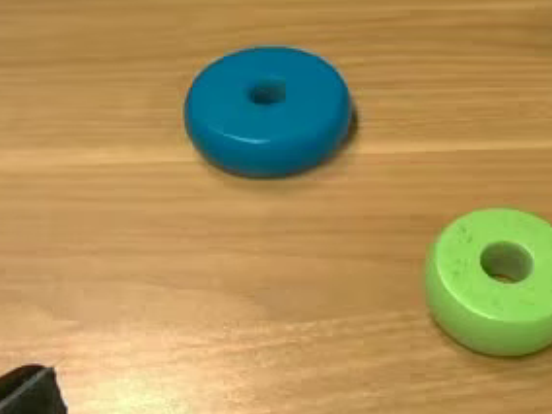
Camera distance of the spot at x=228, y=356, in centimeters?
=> around 25.0 cm
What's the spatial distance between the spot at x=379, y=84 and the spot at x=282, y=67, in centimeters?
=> around 4.9 cm
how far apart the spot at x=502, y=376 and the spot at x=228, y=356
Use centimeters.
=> around 8.6 cm
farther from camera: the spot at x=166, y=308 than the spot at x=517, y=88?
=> no
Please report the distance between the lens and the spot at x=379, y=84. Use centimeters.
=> around 34.1 cm
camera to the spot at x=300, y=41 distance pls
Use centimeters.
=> around 36.6 cm
